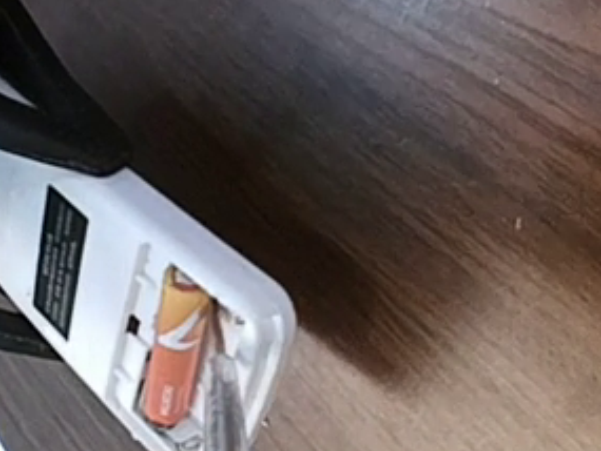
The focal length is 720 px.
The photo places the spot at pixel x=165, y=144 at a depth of 23.9 centimeters.
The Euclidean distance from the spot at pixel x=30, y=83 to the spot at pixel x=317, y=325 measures 10.4 centimeters.
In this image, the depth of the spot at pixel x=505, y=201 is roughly 17.6 centimeters.
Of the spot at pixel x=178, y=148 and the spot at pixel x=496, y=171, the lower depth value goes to the spot at pixel x=496, y=171.
